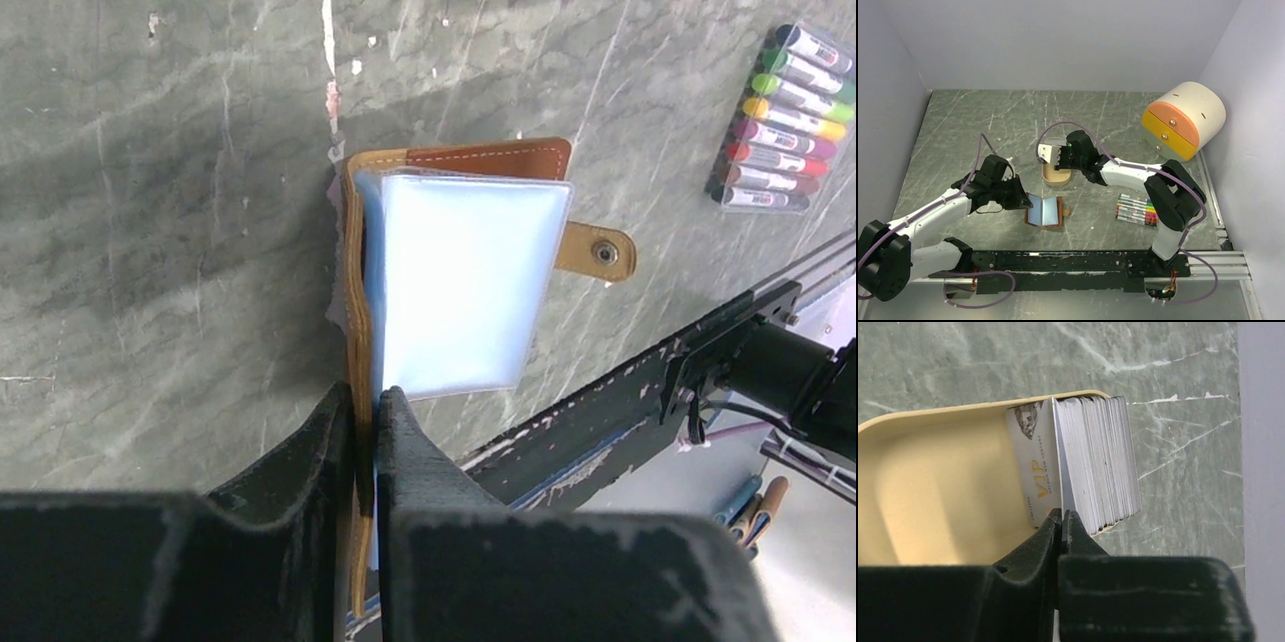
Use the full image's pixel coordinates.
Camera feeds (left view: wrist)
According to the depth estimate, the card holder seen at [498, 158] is 0.202 meters from the camera.
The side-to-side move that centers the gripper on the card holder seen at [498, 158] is 0.042 meters right.
